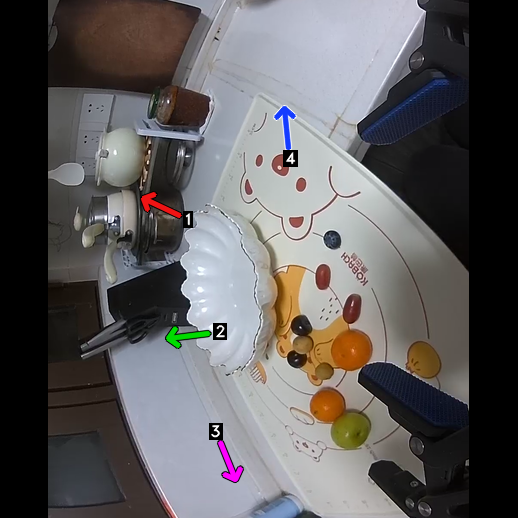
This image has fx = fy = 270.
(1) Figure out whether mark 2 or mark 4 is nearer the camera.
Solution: mark 4
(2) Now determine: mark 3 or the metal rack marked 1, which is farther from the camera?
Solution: the metal rack marked 1
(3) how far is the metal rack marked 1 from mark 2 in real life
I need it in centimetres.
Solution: 37.8 cm
